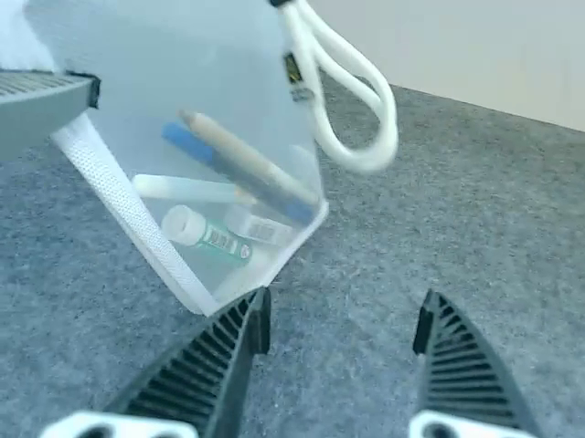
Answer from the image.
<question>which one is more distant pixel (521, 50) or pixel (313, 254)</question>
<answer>pixel (521, 50)</answer>
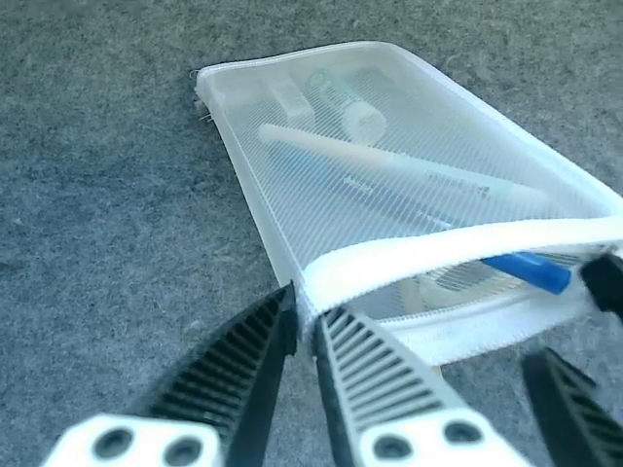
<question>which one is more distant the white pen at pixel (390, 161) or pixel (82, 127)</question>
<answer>pixel (82, 127)</answer>
